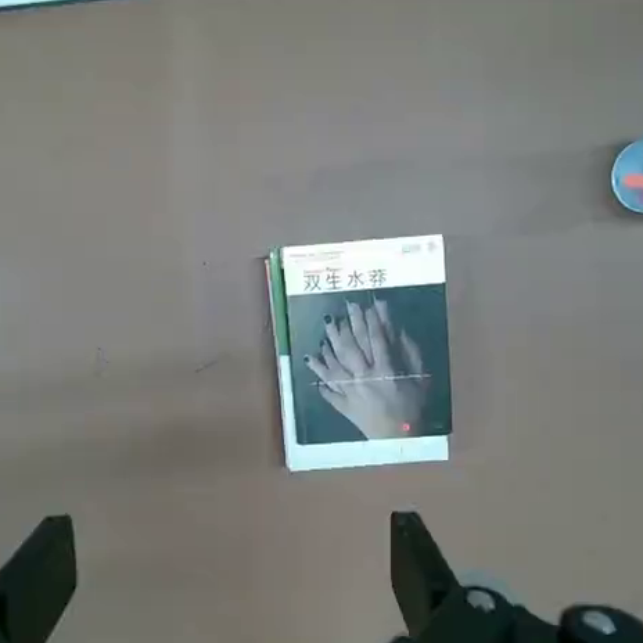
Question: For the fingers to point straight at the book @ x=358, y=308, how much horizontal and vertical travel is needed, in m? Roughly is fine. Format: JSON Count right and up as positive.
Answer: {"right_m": 0.10, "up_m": 0.03}

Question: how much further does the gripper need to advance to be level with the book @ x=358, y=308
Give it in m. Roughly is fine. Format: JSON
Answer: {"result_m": 0.41}

